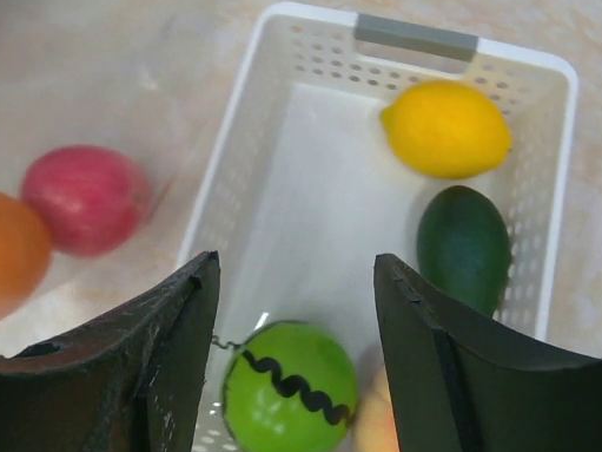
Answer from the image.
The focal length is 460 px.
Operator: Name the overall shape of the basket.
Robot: rectangular
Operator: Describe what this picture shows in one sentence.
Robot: Two black gripper fingers are above a white plastic basket holding a lemon and other fruit-like items, with a red item and an orange one outside it on the left.
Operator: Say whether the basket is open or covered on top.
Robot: open on top
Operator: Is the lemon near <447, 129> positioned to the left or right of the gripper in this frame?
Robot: right
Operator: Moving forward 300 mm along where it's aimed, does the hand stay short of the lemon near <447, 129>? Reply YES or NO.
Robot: NO
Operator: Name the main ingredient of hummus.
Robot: chickpeas
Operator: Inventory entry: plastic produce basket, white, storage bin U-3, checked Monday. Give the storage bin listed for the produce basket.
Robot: U-3
